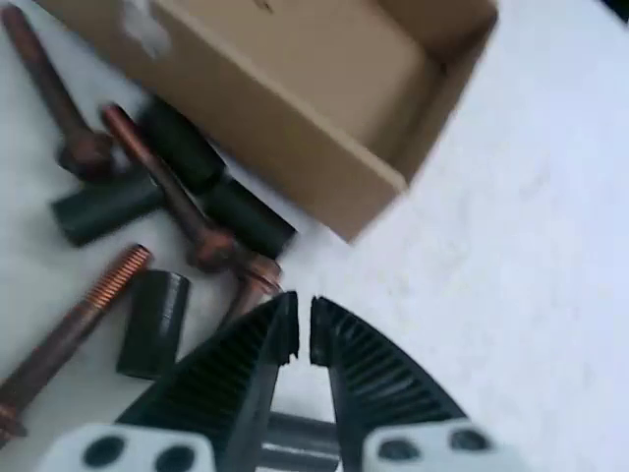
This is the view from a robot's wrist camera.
Measured in 3D, the distance from the surface at (x=525, y=442) to the surface at (x=321, y=75) is 20 centimetres.
By my estimate, the surface at (x=321, y=75) is 22 centimetres from the camera.
In this image, the surface at (x=525, y=442) is behind the surface at (x=78, y=308) by roughly 6 centimetres.
The surface at (x=341, y=236) sits 20 centimetres from the camera.
From the surface at (x=341, y=236) to the surface at (x=231, y=422) it is 12 centimetres.
The z-distance from the camera to the surface at (x=231, y=422) is 8 centimetres.
